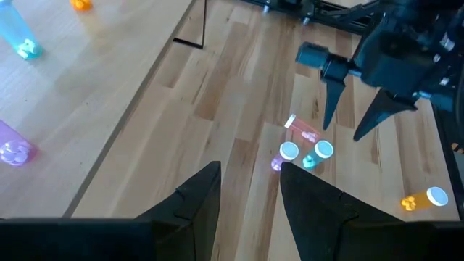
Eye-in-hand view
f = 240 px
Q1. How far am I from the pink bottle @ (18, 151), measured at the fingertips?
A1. approximately 199 mm

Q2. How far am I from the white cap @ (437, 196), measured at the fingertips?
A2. approximately 380 mm

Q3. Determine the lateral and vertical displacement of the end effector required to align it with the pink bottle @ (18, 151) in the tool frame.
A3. left: 183 mm / down: 23 mm

